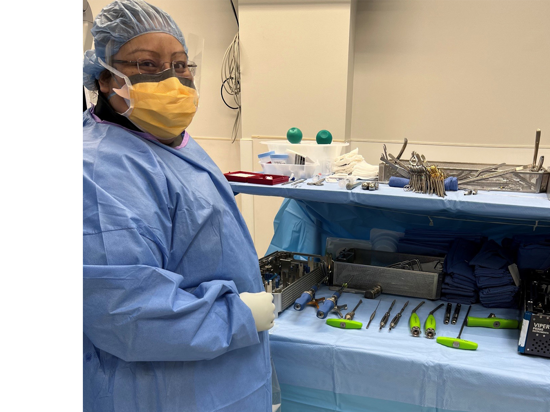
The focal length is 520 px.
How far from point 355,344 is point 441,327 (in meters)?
0.36

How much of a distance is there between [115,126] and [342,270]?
127 cm

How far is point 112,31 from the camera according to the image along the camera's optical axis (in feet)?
4.15

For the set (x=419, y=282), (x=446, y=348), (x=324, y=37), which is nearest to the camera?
(x=446, y=348)

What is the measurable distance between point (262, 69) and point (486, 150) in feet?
6.67

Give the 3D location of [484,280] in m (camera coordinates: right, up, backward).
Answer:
(0.80, -0.29, -1.94)

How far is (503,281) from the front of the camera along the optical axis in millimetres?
1921

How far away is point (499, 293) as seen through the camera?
1921 mm

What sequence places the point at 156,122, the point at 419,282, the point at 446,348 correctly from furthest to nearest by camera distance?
the point at 419,282
the point at 446,348
the point at 156,122

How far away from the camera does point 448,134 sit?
444cm

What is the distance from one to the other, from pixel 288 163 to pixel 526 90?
112 inches

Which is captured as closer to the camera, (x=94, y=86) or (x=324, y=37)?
(x=94, y=86)

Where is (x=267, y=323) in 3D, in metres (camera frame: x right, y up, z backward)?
(-0.02, -0.29, -1.26)

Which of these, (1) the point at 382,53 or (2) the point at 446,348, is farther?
(1) the point at 382,53

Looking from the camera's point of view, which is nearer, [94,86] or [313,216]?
[94,86]

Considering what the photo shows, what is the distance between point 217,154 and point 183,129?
12.8ft

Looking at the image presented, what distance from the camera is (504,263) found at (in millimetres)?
1953

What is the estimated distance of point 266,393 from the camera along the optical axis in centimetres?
134

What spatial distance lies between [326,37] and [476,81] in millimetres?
1313

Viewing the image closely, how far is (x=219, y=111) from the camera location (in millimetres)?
5156

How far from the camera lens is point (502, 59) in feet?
13.6

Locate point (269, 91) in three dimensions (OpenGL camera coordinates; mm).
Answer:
(-47, 984, -4465)

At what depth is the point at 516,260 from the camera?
2050 mm
